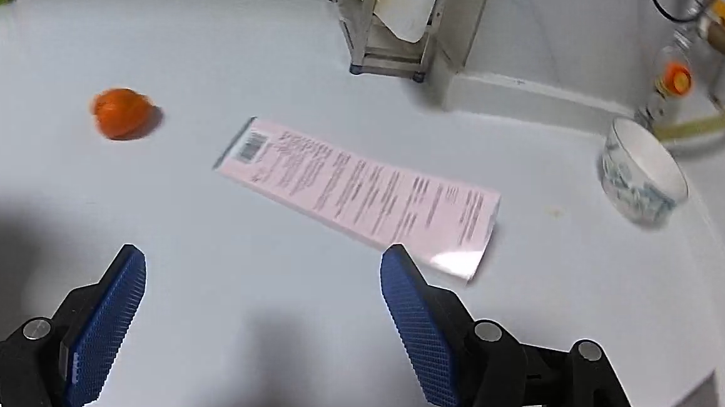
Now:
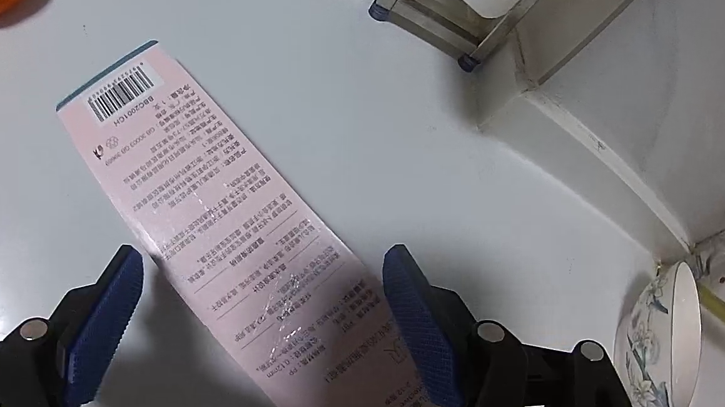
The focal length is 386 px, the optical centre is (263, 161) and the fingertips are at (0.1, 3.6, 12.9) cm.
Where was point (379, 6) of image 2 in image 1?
[355, 65]
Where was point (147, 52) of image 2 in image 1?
[254, 123]
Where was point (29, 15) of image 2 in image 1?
[156, 126]
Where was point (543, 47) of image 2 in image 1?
[457, 42]
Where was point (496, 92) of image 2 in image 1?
[442, 84]
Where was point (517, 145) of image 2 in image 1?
[470, 108]
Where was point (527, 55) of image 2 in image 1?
[449, 53]
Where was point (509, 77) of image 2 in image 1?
[445, 71]
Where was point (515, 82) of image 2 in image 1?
[449, 72]
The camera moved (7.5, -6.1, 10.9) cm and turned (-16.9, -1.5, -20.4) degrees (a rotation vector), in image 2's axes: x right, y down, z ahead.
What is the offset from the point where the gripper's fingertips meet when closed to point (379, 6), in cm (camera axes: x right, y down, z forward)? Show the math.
Same point in image 1: (355, 65)
Lens distortion: significant, but it mostly cancels in the depth
Corrected for the turn = (355, 65) rotated by (16.9, 1.5, 20.4) degrees = (430, -21)
Disparity in x = 430 - 379 = 51 px
Pixels from centre = 430 - 263 = 167 px
Depth = (focal length * move right - pixels from centre * move ahead) / disparity = (386 * 7.5 - 167 * 10.9) / 51 = (2895 - 1820.3) / 51 = 1074.7 / 51 = 21.1 cm
Right of the camera: about 7.0 cm
Down from the camera: about -9.4 cm
From the fingertips = (right, down, depth) - fingertips = (7.0, -9.4, 21.1) - (0.1, 3.6, 12.9) = (6.9, -13.0, 8.2) cm
Between the fingers? no
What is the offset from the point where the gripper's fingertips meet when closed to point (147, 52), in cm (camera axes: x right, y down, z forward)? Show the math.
Same point in image 1: (254, 123)
Lens distortion: small
Corrected for the turn = (254, 123) rotated by (16.9, 1.5, 20.4) degrees = (300, 5)
Disparity in x = 300 - 147 = 153 px
Pixels from centre = 300 - 263 = 37 px
Depth = (focal length * move right - pixels from centre * move ahead) / disparity = (386 * 7.5 - 37 * 10.9) / 153 = (2895 - 403.3) / 153 = 2491.7 / 153 = 16.3 cm
Right of the camera: about -5.2 cm
Down from the camera: about -4.9 cm
From the fingertips = (right, down, depth) - fingertips = (-5.2, -4.9, 16.3) - (0.1, 3.6, 12.9) = (-5.3, -8.5, 3.4) cm
Between the fingers? no
